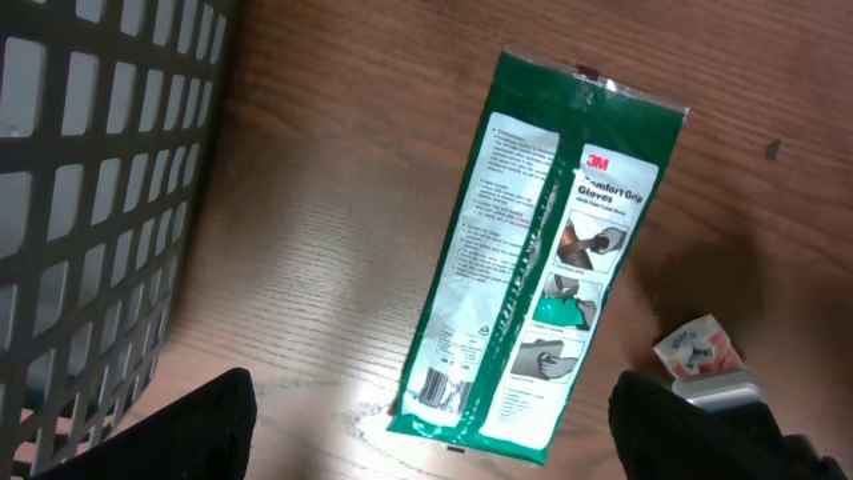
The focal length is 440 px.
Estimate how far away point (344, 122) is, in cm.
30.3
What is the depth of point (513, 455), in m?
0.36
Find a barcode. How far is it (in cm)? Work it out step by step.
Pixel: (443, 395)
Endpoints: (424, 385), (465, 399)
Span in pixels = √((465 − 424)² + (399 − 385)²) = 43 px
True span ≈ 3.4 cm
Distance = focal length × true span ÷ span in pixels = 440 × 3.4 ÷ 43 = 34.8 cm
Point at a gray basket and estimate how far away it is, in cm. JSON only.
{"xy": [111, 67], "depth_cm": 14.8}
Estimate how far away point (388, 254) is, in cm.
32.7
